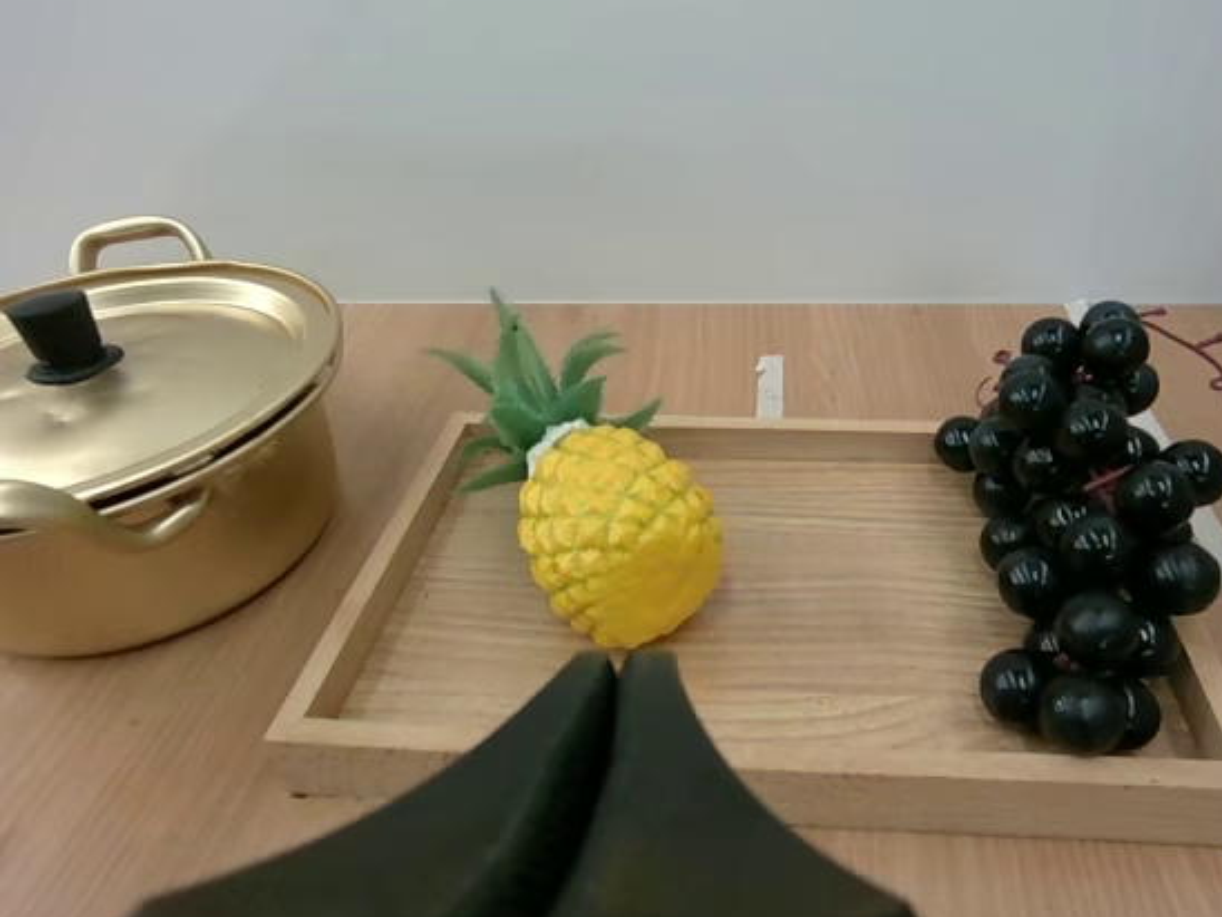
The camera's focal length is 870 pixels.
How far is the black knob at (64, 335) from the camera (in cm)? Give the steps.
Physical size: about 2.9 cm
Opposite edges: (50, 293), (80, 379)
Size in the image = sqrt((80 - 50)^2 + (379 - 293)^2) = 91 px
Depth = focal length * physical size / size in the image = 870 * 2.9 / 91 = 27.7 cm
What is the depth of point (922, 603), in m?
0.28
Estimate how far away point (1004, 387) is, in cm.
27.8
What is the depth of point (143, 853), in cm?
23.1
